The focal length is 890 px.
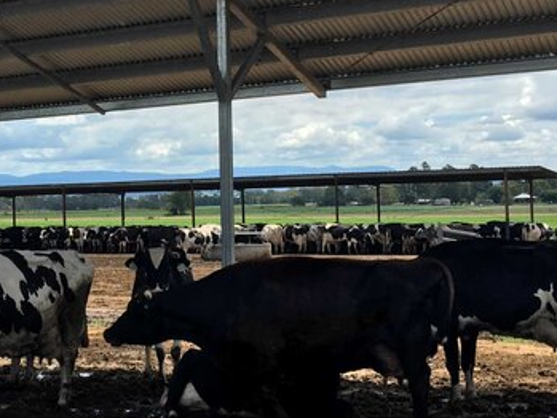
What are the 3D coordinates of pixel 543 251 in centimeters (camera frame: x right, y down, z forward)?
(285, 45, 1037)

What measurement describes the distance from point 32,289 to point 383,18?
6.05 metres

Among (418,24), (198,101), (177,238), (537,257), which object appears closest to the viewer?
(537,257)

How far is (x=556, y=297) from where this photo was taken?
33.2 ft

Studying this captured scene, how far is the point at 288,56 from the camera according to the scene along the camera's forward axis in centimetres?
1325

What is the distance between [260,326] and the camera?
8954 mm

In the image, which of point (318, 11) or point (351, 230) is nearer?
point (318, 11)

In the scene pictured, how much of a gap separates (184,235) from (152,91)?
982 inches

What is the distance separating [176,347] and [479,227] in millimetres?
25952

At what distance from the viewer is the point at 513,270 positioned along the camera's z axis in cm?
1033

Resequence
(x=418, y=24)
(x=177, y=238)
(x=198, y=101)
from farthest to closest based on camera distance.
(x=177, y=238) > (x=198, y=101) > (x=418, y=24)

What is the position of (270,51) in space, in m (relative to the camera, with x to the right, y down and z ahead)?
(-0.13, -2.35, 13.38)

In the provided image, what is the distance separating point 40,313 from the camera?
10.5 m

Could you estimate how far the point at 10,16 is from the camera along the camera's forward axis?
12043mm

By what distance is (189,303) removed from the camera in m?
9.34

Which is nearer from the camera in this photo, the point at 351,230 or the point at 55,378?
the point at 55,378

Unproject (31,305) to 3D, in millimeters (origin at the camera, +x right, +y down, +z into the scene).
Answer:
(-2940, 1160, 10414)

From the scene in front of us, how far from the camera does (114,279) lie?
26.7 m

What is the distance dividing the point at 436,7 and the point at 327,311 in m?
5.02

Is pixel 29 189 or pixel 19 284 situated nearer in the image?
pixel 19 284

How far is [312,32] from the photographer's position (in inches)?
514

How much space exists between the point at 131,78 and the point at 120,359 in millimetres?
4740

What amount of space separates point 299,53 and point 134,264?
4.17 m
